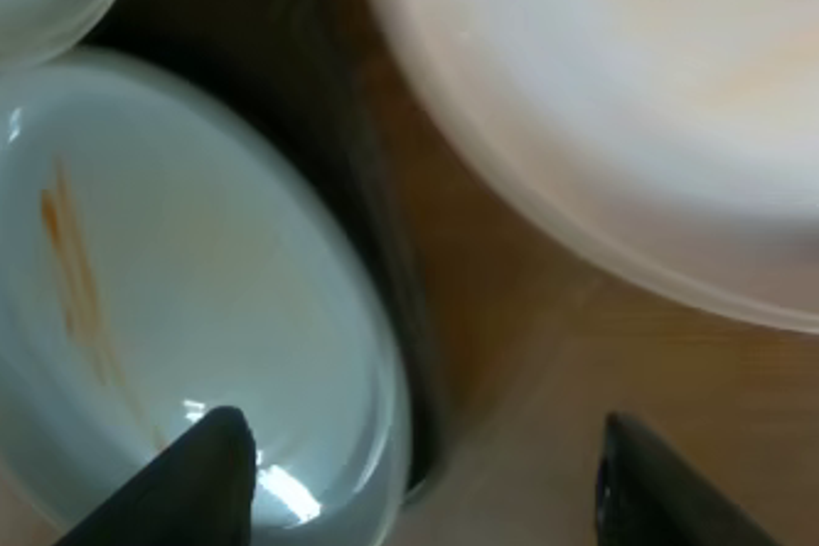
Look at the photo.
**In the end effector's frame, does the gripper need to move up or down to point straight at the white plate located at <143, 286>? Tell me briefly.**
Move the gripper down.

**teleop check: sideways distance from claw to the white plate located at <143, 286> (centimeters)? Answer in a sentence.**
The TCP must translate sideways to align with the white plate located at <143, 286>, by 9.6 centimeters left.

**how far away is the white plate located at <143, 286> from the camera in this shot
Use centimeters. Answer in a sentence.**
The camera sees the white plate located at <143, 286> at a depth of 27.7 centimeters.

